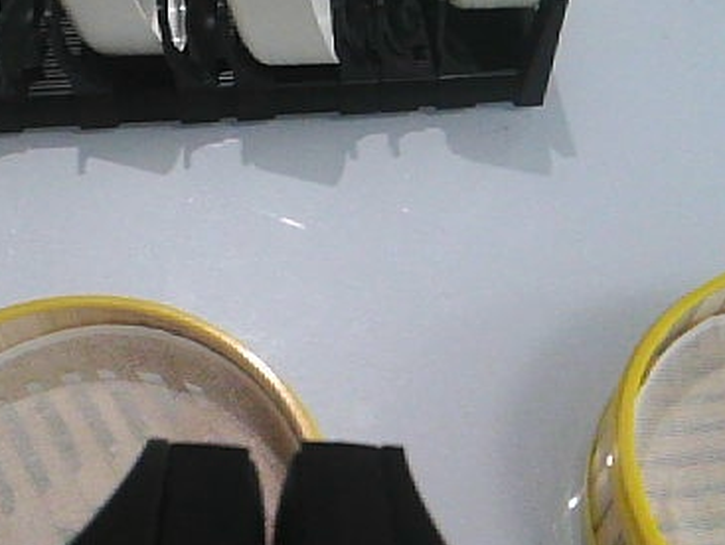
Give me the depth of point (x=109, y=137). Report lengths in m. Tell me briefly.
From the lens, point (x=109, y=137) is about 0.569 m away.
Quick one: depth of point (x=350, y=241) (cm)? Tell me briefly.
In this image, the depth of point (x=350, y=241) is roughly 52.9 cm.
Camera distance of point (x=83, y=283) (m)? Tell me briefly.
In this image, the depth of point (x=83, y=283) is roughly 0.506 m.
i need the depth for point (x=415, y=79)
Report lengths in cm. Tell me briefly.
The camera sees point (x=415, y=79) at a depth of 57.3 cm.
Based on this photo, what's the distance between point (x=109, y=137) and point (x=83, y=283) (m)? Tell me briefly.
A straight line from point (x=109, y=137) to point (x=83, y=283) would be 0.107 m long.
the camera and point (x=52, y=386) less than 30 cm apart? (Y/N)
N
